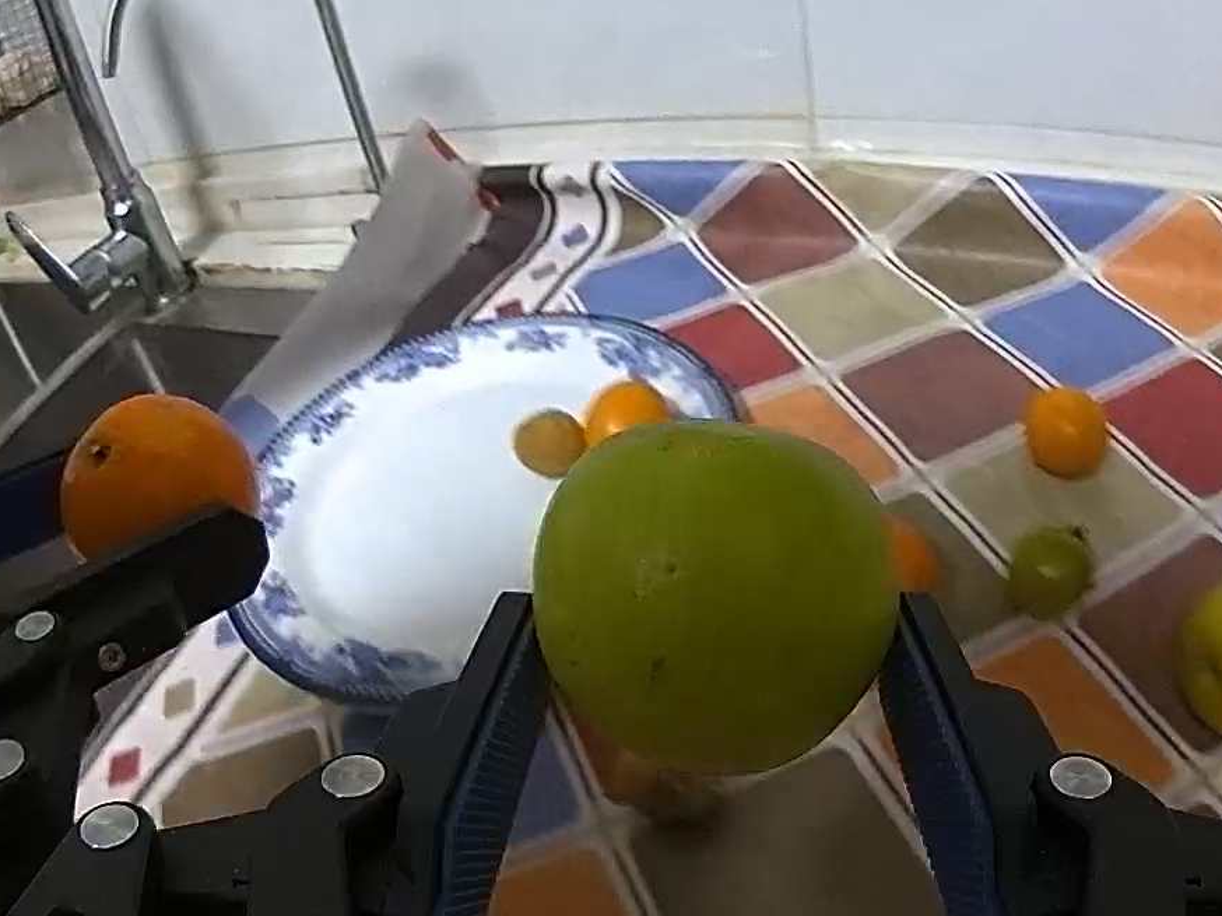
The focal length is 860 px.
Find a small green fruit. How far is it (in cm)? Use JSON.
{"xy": [1049, 568], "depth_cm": 24.9}
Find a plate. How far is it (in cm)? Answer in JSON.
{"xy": [382, 523], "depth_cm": 32.6}
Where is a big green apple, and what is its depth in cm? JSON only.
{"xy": [713, 596], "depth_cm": 9.9}
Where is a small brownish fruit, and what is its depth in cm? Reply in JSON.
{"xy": [550, 442], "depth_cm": 32.5}
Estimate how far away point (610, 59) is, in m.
0.464
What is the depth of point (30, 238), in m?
0.479
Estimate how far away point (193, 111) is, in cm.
58.2
